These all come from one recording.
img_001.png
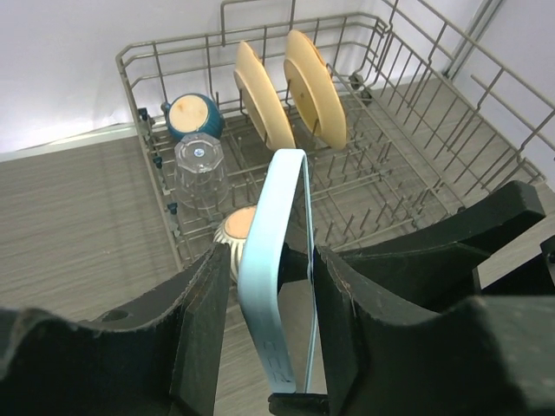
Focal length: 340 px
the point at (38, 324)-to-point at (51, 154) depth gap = 557 millimeters.
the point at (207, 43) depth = 579 millimeters.
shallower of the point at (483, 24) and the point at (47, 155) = The point at (47, 155).
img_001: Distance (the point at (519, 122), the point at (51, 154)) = 936 millimeters.
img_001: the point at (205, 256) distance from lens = 124 millimeters.
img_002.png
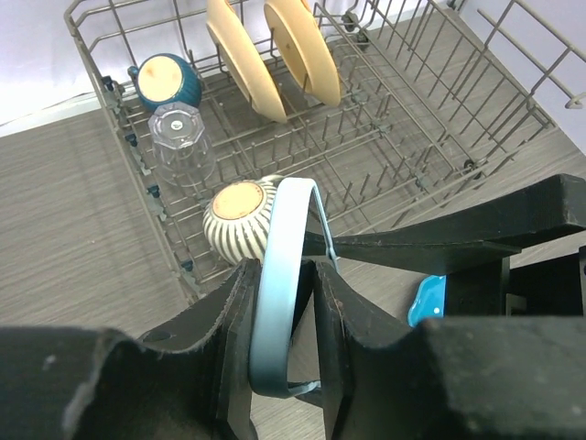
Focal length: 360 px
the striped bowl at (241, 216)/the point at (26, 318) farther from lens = The point at (26, 318).
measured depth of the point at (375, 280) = 512 millimeters.
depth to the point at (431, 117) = 642 millimeters.
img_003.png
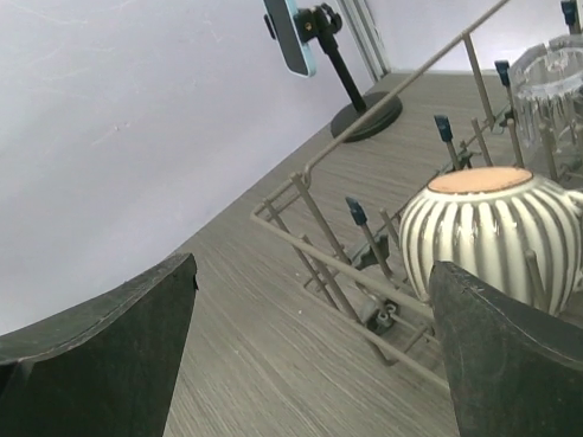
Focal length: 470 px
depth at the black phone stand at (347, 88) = 677 millimeters.
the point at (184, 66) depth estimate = 692 millimeters.
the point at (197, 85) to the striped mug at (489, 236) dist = 580 millimeters.
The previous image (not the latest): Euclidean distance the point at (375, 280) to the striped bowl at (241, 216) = 233 millimeters.
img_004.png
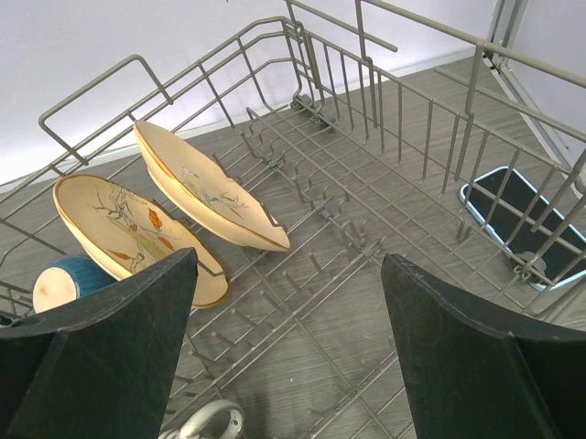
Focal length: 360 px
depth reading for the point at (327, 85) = 588 millimeters.
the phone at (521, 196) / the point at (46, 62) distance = 664 millimeters.
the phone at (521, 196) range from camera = 427 millimeters.
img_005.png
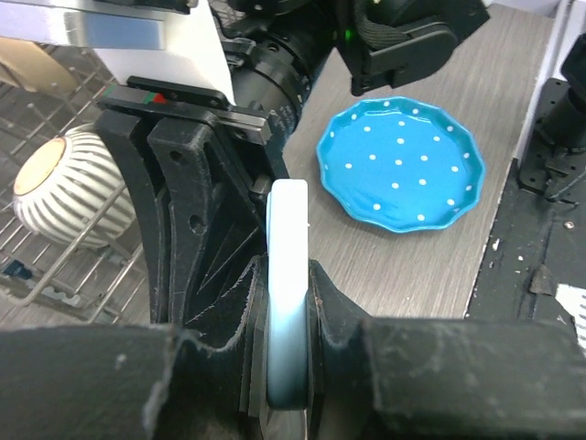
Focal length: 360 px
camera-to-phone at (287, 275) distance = 105 millimeters.
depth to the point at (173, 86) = 141 millimeters.
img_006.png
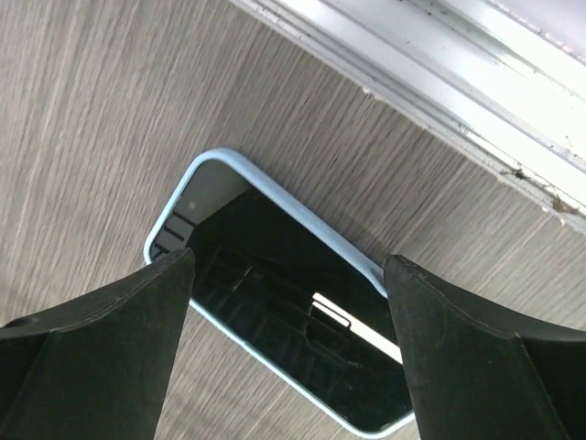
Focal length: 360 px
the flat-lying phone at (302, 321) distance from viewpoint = 171 millimeters.
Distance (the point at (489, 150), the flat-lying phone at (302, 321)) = 112 millimeters.
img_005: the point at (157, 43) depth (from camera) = 118 millimeters.
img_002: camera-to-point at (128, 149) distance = 407 millimeters.
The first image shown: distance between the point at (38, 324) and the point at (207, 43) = 628 millimeters.
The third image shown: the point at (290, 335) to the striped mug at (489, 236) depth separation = 209 millimeters.
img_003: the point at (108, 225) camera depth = 701 millimeters.
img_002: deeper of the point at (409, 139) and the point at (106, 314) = The point at (409, 139).
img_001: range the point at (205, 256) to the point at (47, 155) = 609 millimeters.
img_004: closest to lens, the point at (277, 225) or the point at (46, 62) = The point at (277, 225).
